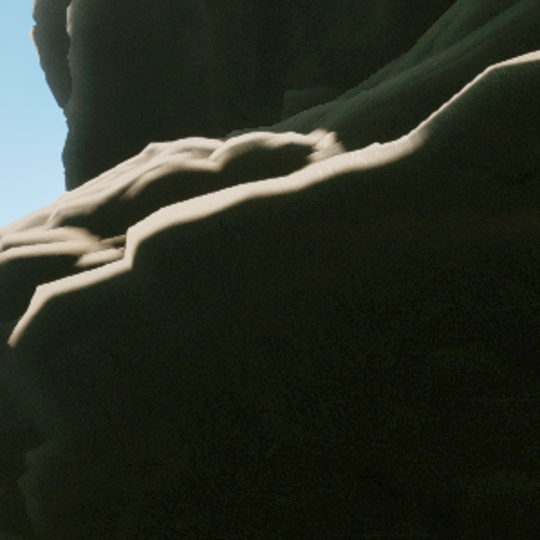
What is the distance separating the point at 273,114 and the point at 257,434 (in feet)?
65.5

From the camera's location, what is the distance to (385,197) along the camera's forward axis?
237 inches

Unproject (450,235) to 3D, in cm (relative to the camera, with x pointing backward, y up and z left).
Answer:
(-630, 30, -183)

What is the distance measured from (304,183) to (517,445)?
4133 millimetres

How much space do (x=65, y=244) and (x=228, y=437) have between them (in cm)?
408

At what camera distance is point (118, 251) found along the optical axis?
854 centimetres

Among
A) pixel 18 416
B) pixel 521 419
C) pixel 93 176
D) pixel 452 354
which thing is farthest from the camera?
pixel 93 176

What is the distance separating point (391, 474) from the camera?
23.5 feet

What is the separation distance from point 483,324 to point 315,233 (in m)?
2.28

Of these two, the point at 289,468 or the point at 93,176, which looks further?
the point at 93,176

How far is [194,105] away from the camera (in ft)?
86.1

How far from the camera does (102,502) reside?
6.99 meters

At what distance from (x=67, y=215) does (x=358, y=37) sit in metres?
16.4

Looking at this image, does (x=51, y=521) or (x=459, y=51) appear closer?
(x=51, y=521)

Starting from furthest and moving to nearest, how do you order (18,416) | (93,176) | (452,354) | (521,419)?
(93,176)
(18,416)
(521,419)
(452,354)

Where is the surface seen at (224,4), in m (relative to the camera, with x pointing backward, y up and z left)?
(-23.54, 9.80, 1.86)

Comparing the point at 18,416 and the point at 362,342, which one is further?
the point at 18,416

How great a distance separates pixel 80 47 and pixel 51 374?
22.7 metres

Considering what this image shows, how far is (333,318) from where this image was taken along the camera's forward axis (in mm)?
6651

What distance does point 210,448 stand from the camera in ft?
22.3

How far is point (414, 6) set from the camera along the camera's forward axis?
2093 centimetres

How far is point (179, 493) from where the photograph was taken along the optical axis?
270 inches

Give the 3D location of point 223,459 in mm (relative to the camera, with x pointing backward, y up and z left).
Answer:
(-6832, -2347, 586)
